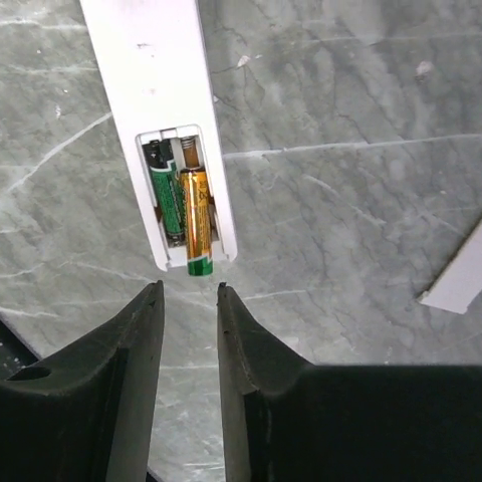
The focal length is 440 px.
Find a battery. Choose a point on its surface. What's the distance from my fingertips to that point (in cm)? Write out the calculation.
Where the fingertips would meet: pixel (188, 293), depth ~ 14.9 cm
Battery: pixel (193, 176), depth ~ 16.4 cm
Ahead = object depth - fingertip depth = 16.4 - 14.9 = 1.5 cm
Right of the fingertips ~ 0.1 cm
Down from the fingertips ~ -4.2 cm
Straight-line distance = sqrt(ahead**2 + right**2 + down**2) = sqrt(1.5**2 + 0.1**2 + (-4.2)**2) = 4.5 cm
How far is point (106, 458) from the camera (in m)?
0.068
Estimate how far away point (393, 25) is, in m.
0.155
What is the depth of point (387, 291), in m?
0.220
